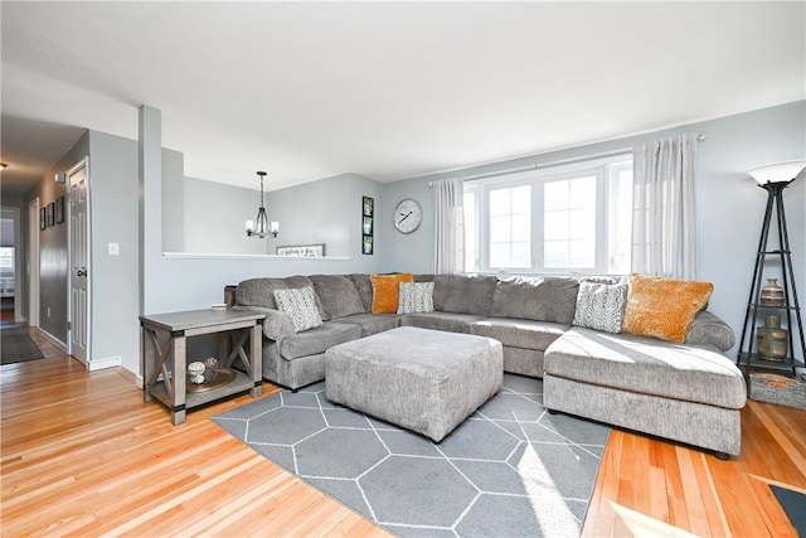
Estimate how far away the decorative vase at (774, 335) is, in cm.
252.5
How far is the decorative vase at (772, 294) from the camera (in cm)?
250.4
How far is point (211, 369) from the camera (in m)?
2.55
